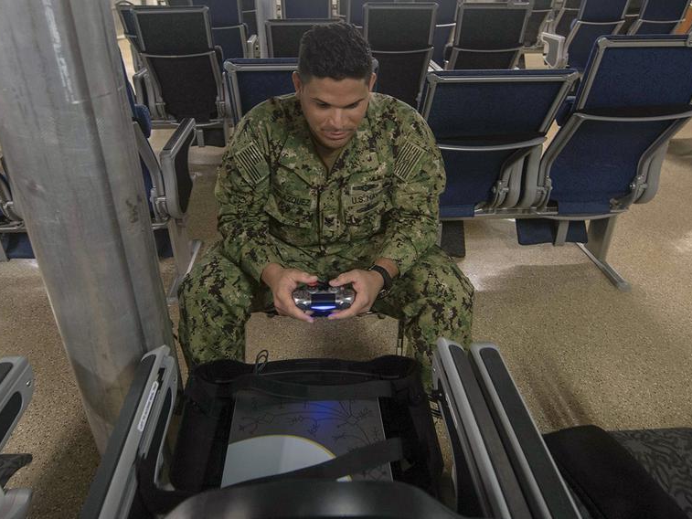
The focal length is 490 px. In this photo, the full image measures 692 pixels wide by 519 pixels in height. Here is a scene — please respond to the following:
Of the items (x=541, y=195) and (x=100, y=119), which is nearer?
(x=100, y=119)

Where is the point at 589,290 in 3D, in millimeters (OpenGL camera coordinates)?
(1071, -135, -2208)

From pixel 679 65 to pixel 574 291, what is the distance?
0.95m

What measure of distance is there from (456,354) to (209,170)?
9.43 ft

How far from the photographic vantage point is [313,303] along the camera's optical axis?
1.17 meters

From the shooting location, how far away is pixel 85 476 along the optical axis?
1326 mm

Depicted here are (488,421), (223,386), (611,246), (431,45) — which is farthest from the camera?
(431,45)

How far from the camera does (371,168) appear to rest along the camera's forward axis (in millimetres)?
1418

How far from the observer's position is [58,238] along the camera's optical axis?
86cm

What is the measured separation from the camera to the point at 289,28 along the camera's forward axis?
2.66 meters

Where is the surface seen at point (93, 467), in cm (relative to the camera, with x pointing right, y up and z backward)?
(-71, -58, -136)

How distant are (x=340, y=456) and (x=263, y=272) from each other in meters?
0.66

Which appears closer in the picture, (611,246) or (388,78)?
(611,246)

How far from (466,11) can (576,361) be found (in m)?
2.72

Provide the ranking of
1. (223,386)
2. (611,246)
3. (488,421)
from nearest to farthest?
1. (488,421)
2. (223,386)
3. (611,246)

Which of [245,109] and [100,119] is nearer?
[100,119]

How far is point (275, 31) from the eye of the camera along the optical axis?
2.66 meters

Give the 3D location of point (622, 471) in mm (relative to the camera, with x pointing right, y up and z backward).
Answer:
(460, -353, -836)

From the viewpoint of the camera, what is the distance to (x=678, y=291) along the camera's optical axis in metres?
2.19

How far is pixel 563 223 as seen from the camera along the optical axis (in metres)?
2.16

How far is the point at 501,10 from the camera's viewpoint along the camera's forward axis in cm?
349

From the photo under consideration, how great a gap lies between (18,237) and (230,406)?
153 cm

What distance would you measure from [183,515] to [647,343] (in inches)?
77.2
